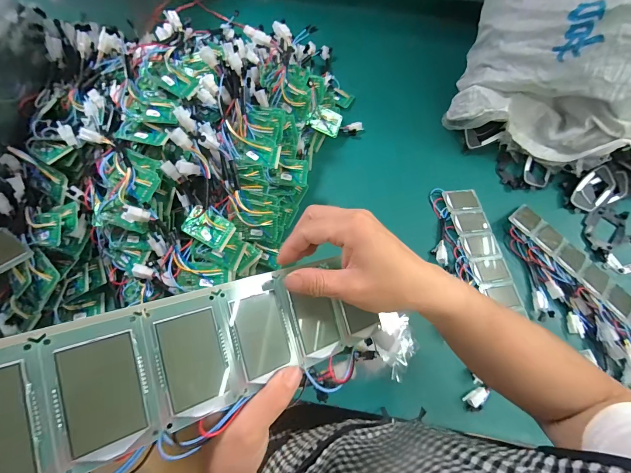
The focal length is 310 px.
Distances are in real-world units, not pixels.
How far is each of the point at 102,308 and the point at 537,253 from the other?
2.560 feet

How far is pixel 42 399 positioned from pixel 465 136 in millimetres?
748

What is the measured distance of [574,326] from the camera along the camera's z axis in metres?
0.534

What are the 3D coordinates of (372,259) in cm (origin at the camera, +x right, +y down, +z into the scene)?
(3.9, 1.6, 21.2)

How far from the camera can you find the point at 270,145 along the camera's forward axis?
54.1cm

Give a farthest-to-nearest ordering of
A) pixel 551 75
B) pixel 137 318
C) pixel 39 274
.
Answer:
pixel 551 75 → pixel 39 274 → pixel 137 318

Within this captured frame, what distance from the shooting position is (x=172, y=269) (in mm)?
480

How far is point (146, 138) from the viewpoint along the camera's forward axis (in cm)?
49.6

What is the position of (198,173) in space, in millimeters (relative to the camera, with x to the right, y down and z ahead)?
(-185, -99, 491)

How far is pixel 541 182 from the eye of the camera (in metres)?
0.644

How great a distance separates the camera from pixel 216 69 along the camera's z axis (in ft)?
1.728

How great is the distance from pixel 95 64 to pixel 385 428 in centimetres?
74.5

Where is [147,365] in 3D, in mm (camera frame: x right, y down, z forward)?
(-102, 78, 189)

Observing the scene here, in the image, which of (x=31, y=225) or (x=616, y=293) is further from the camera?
(x=616, y=293)

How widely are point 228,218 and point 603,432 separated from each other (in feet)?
1.607

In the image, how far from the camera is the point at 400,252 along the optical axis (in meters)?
0.215

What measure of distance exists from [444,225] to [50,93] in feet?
2.457

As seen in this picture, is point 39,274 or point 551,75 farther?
point 551,75

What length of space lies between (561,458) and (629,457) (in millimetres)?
51

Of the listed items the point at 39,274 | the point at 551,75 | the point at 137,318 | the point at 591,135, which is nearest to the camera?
the point at 137,318

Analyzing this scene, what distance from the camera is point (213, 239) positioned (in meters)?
0.490

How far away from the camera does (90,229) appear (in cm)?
50.5

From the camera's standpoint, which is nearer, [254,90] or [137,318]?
[137,318]
